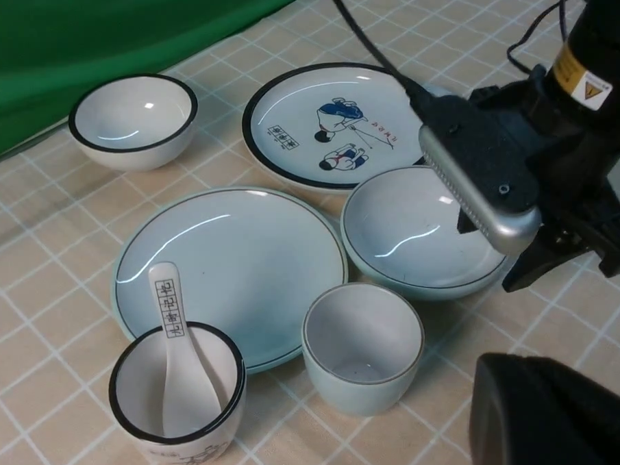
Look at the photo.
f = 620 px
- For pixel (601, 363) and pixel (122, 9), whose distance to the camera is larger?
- Pixel (122, 9)
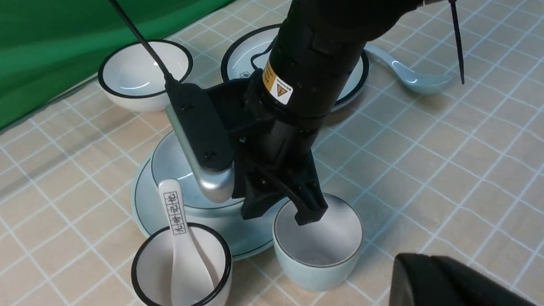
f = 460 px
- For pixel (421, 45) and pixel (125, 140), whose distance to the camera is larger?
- Pixel (421, 45)
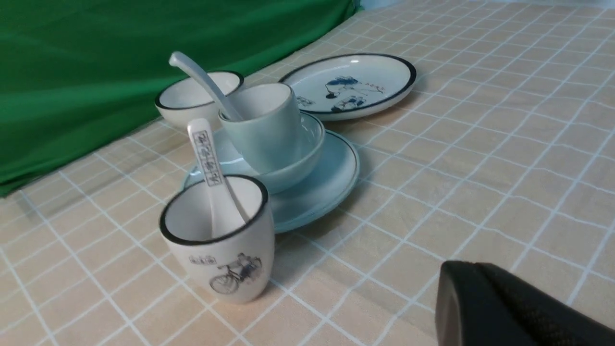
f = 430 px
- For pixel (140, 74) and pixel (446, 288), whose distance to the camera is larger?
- Pixel (140, 74)
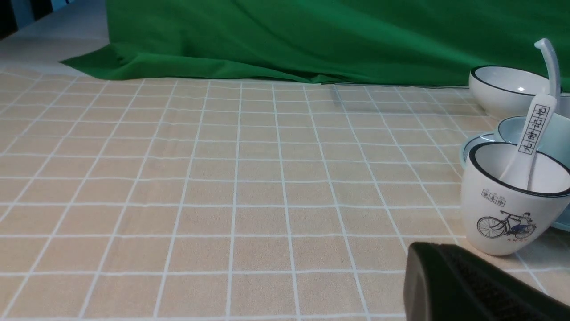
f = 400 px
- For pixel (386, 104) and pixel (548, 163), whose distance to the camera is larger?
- Pixel (386, 104)
